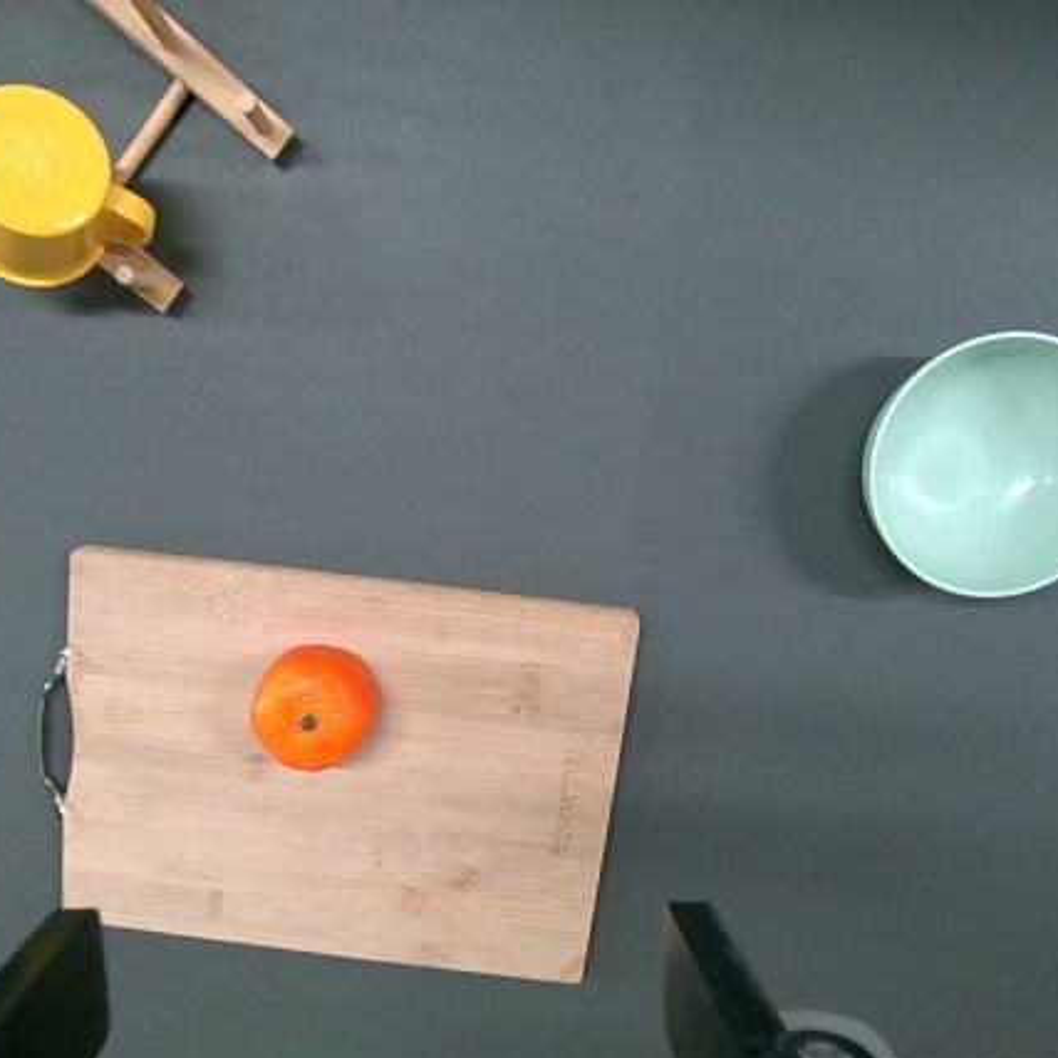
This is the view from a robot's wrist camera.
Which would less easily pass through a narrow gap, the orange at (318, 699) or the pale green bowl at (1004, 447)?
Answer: the pale green bowl
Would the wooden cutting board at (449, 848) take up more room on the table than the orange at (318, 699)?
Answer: yes
